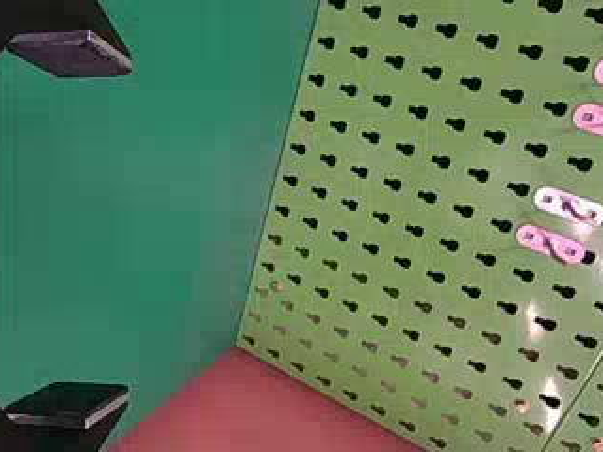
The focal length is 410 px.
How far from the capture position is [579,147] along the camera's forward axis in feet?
1.529

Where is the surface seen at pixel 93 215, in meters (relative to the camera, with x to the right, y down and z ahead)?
(-0.183, -0.009, 0.370)

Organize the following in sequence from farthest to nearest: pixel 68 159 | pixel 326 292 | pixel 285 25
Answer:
pixel 326 292, pixel 285 25, pixel 68 159

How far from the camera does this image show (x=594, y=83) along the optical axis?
0.446 metres

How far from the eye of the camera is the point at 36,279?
34.4 centimetres

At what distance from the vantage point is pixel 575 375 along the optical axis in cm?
53.6

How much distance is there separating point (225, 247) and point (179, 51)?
29.6 centimetres

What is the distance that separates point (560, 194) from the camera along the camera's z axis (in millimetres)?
486

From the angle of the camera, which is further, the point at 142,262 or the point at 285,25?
the point at 285,25

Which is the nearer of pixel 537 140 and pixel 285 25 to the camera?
pixel 537 140

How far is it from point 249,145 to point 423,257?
11.56 inches

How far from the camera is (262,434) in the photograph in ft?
2.163

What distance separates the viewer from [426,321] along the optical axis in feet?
1.993

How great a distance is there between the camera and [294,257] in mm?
691

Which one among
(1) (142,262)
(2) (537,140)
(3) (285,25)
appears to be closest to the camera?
(1) (142,262)

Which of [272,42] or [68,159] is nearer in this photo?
[68,159]

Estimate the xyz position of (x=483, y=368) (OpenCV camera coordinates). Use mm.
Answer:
(278, 218, 600)

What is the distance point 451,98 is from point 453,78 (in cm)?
2.6

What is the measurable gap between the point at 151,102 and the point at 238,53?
5.25 inches

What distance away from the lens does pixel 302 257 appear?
683 mm

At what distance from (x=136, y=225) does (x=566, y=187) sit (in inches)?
19.70

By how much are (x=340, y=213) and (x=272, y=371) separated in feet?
1.134

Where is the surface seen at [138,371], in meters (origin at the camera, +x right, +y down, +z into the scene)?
(-0.208, 0.187, 0.532)
